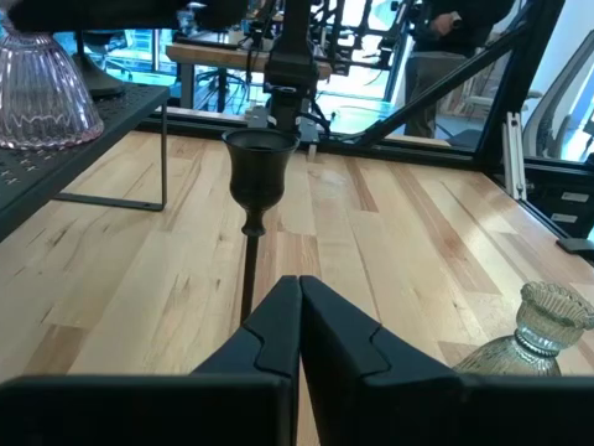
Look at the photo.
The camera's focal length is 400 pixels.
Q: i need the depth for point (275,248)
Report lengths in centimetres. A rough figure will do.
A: I'd say 43 cm.
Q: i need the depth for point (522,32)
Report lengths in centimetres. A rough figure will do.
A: I'd say 65 cm.
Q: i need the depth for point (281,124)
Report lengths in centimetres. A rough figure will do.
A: I'd say 70 cm.
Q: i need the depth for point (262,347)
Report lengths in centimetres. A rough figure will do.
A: I'd say 7 cm.
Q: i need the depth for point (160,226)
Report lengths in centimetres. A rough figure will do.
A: I'd say 43 cm.
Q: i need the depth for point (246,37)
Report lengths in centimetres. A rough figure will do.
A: I'd say 207 cm.
